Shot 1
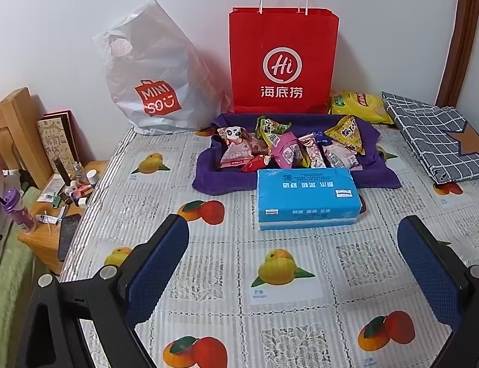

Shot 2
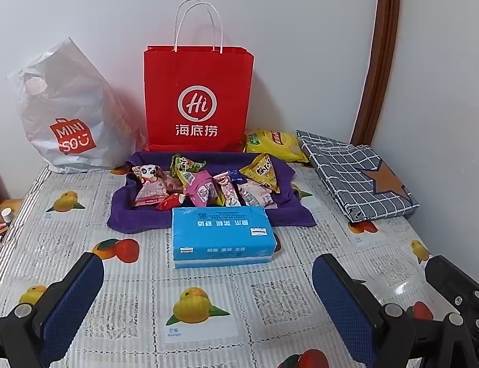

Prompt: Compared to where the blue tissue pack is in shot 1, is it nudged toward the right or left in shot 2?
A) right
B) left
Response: B) left

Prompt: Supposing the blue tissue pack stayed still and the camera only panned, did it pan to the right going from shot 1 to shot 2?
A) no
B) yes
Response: B) yes

